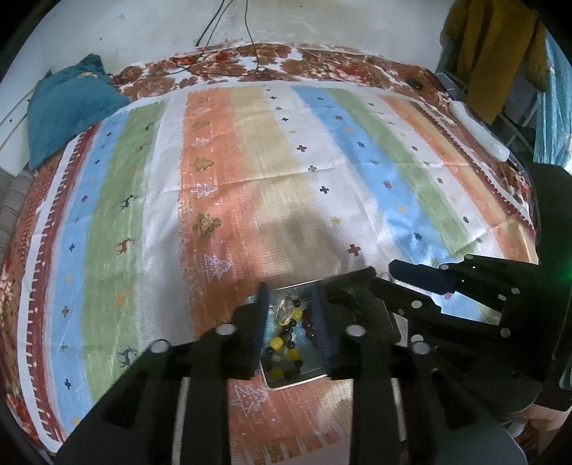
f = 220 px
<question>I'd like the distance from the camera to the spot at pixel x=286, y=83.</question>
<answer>~57.3 centimetres</answer>
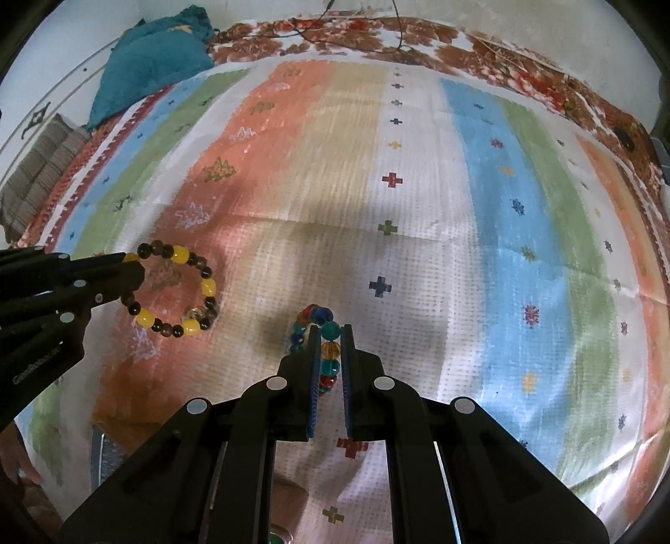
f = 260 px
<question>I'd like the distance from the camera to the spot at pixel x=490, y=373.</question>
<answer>~15.4 centimetres</answer>
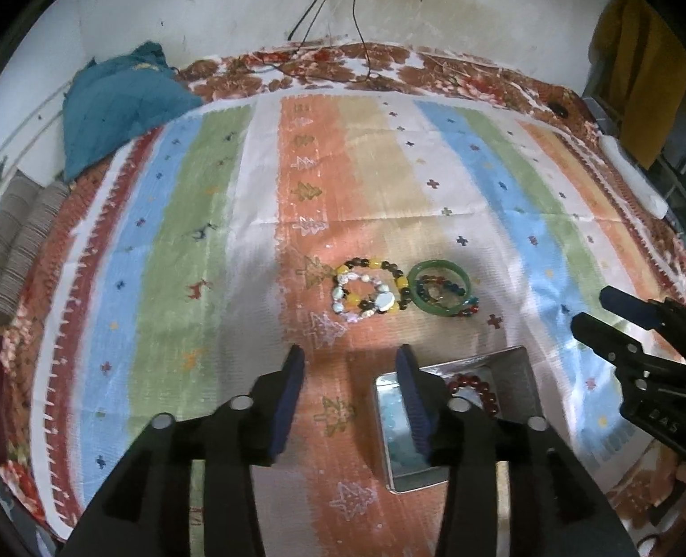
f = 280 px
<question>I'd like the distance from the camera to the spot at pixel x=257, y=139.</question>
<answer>~42.7 centimetres</answer>
